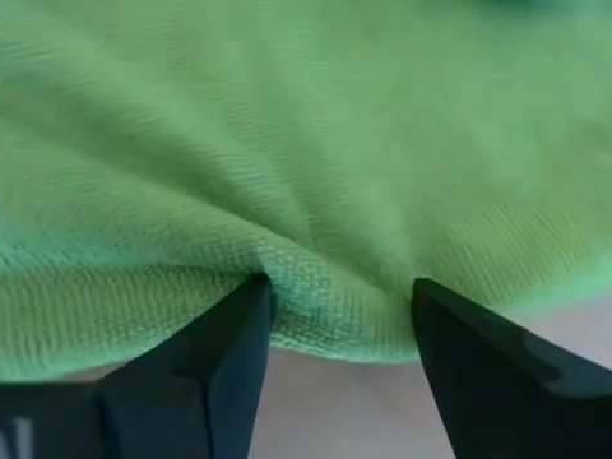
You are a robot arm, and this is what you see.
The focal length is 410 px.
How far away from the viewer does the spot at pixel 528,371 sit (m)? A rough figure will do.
around 0.06 m
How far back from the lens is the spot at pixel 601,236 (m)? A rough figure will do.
around 0.12 m
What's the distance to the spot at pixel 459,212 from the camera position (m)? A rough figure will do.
around 0.12 m
